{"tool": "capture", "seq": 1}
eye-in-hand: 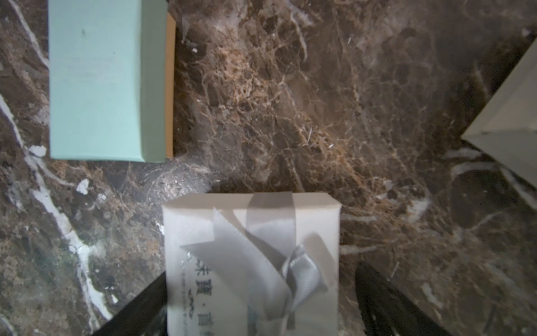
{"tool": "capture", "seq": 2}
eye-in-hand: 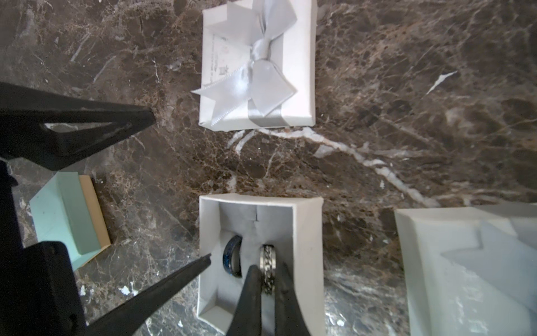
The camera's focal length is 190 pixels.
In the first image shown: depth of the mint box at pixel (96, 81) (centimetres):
8.7
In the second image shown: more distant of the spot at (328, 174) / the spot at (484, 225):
spot at (328, 174)
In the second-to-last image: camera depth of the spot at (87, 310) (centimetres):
12.5
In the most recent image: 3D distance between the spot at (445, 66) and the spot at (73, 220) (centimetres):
30.8
